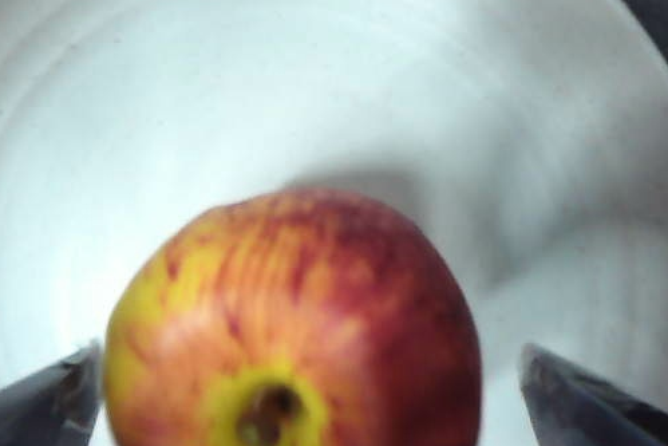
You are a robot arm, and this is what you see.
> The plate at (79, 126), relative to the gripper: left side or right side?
Hmm, left.
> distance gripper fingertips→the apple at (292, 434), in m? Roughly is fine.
roughly 0.04m
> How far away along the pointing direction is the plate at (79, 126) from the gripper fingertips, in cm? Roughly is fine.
It's 4cm.
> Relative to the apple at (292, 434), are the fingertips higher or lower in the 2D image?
The fingertips are higher in the 2D image.
